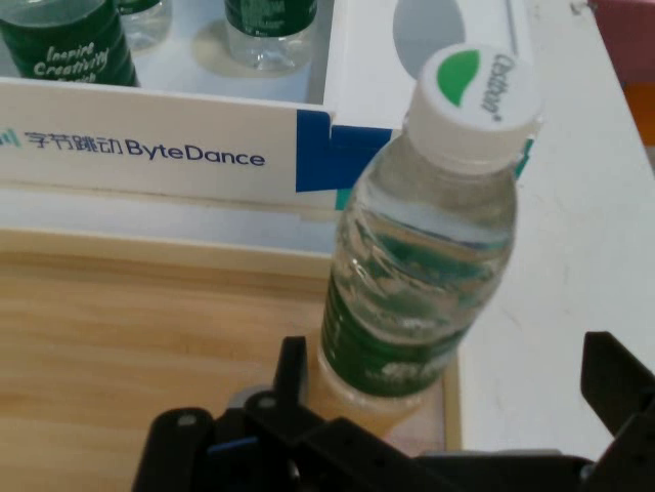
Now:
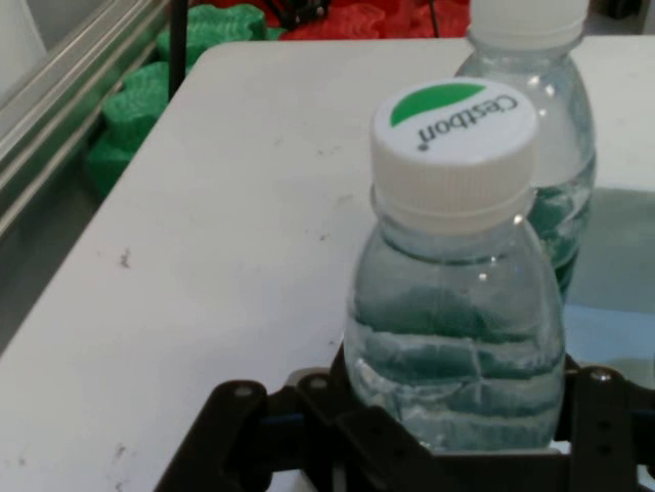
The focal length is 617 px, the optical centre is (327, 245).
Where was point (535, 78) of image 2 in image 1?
out of view
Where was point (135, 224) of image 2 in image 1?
out of view
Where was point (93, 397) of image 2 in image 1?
out of view
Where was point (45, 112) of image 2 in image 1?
out of view
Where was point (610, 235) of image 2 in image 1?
out of view
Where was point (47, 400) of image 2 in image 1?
out of view
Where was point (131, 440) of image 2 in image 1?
out of view
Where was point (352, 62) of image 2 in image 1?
out of view
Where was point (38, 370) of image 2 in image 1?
out of view
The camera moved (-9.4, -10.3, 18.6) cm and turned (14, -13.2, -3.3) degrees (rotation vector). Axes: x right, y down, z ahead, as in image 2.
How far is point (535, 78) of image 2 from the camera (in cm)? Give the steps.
Same point in image 1: out of view, so can't triangulate
Depth by eye ≈ 18.8 cm
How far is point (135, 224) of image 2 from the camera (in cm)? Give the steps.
Same point in image 1: out of view, so can't triangulate
Depth by eye ≈ 40.8 cm
